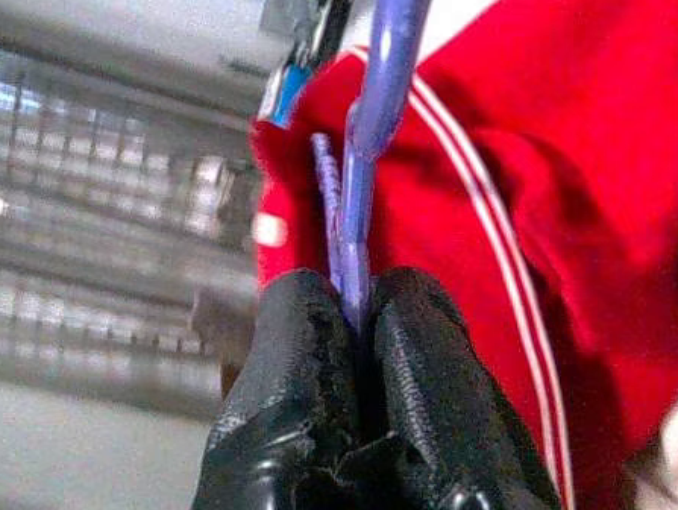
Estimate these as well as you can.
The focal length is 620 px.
For this image, determine the depth of the spot at pixel x=419, y=330. I need it in centimeters.
7.4 cm.
Measure the spot at pixel x=580, y=107 to the spot at pixel x=449, y=412, straight line. I need it in centimeters.
18.2 cm.
What is the distance between the camera and the spot at pixel x=566, y=237 (centimeters)?
19.3 cm.
Which lies at a shorter distance from the camera: the spot at pixel x=463, y=399 or the spot at pixel x=558, y=94?
The spot at pixel x=463, y=399.
please estimate depth for the spot at pixel x=540, y=15
I need it in centimeters.
21.7 cm.
please estimate depth for the spot at pixel x=449, y=412
I need it in centimeters.
6.4 cm.
If I'm looking through this camera, how far away is the spot at pixel x=580, y=107 (centimeters)?
21.7 cm.
